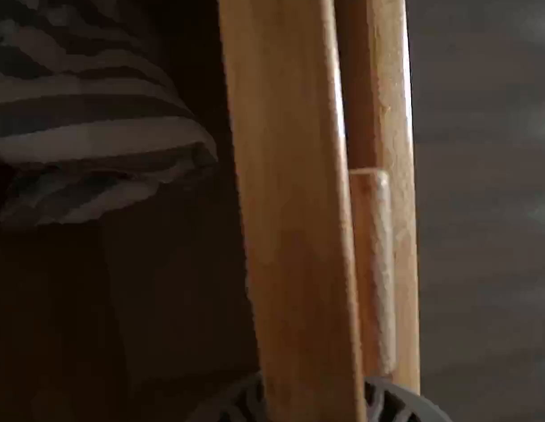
Does the point at (x=528, y=385) or the shirt at (x=52, y=78) sit farther from the camera?
Answer: point at (x=528, y=385)
Camera-to-point at (x=194, y=165) range? Measure in centimetres. Number only.
Answer: 23.1
depth of the point at (x=452, y=242) relative to the point at (x=135, y=10), how much more
Measure in centimetres. Number only.
Answer: 77.0
